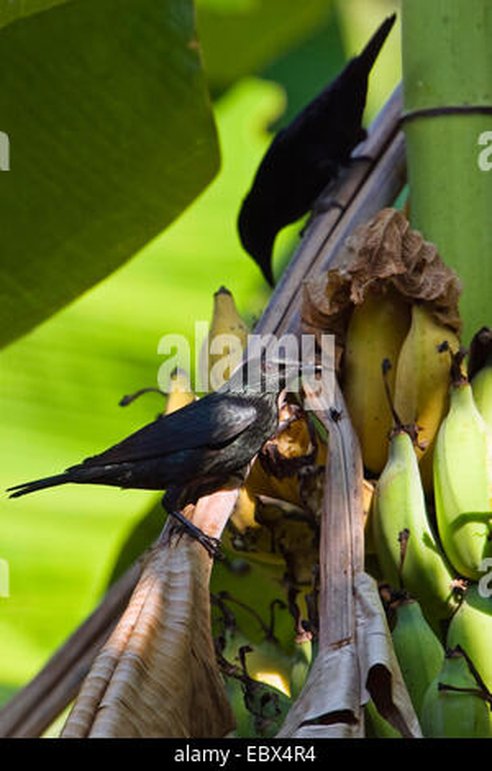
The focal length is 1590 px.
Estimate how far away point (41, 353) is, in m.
1.282
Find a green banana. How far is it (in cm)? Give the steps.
Position in the image: (410, 533)
Opposite edges: (392, 432), (433, 627)
Size in pixels = sqrt((433 - 392)^2 + (627 - 432)^2) = 199 px
True size ≈ 10.5 cm
Distance from the camera = focal length * true size / size in pixels = 1590 * 10.5 / 199 = 83.9 cm
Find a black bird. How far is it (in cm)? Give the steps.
Position in the image: (194, 442)
Opposite edges: (13, 497), (312, 369)
Size in pixels = sqrt((312 - 13)^2 + (497 - 369)^2) = 325 px
True size ≈ 18.8 cm
Distance from the camera = focal length * true size / size in pixels = 1590 * 18.8 / 325 = 92.0 cm
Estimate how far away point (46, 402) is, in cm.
125.3
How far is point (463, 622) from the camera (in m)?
0.795
